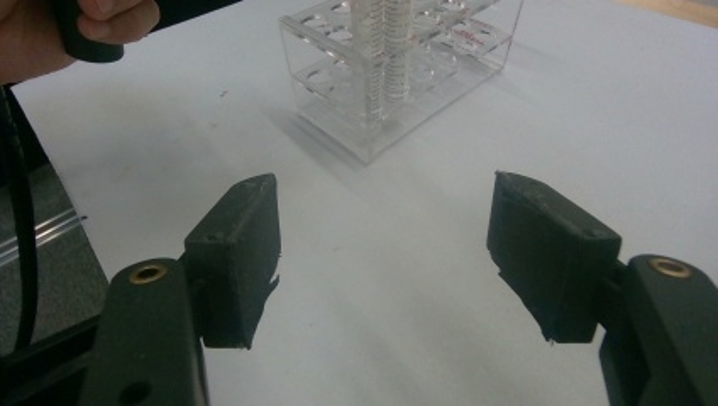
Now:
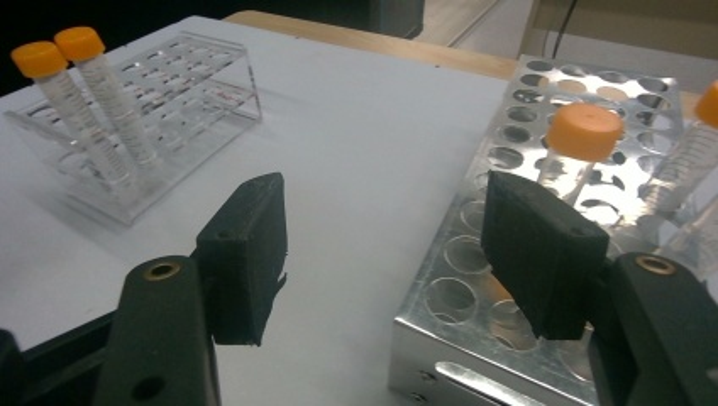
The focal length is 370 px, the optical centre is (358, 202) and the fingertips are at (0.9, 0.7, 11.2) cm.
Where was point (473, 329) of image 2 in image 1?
out of view
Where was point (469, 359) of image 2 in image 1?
out of view
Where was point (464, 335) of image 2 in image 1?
out of view
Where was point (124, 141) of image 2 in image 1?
[388, 67]
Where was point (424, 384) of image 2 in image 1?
out of view
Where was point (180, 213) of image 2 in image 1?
[418, 161]
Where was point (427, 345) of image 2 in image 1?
out of view
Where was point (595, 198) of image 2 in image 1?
out of view
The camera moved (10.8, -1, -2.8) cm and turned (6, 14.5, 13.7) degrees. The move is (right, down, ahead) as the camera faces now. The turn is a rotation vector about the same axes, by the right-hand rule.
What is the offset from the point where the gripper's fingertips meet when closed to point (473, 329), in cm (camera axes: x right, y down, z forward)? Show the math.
Same point in image 1: out of view, so can't triangulate
Depth by eye ≈ 12.9 cm
Right of the camera = (x - centre x) * depth / focal length = (473 - 358) * 12.9 / 370 = 4.0 cm
Down from the camera = (y - centre y) * depth / focal length = (329 - 202) * 12.9 / 370 = 4.4 cm
From the fingertips = (right, down, depth) - fingertips = (4.0, 4.4, 12.9) - (0.9, 0.7, 11.2) = (3.1, 3.7, 1.7) cm
If I closed now, would that point be between the fingertips? no
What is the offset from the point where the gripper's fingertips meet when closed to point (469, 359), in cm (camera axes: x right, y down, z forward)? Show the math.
Same point in image 1: out of view, so can't triangulate
Depth by eye ≈ 12.5 cm
Right of the camera = (x - centre x) * depth / focal length = (469 - 358) * 12.5 / 370 = 3.8 cm
Down from the camera = (y - centre y) * depth / focal length = (359 - 202) * 12.5 / 370 = 5.3 cm
From the fingertips = (right, down, depth) - fingertips = (3.8, 5.3, 12.5) - (0.9, 0.7, 11.2) = (2.9, 4.6, 1.3) cm
If I closed now, would that point be between the fingertips? no
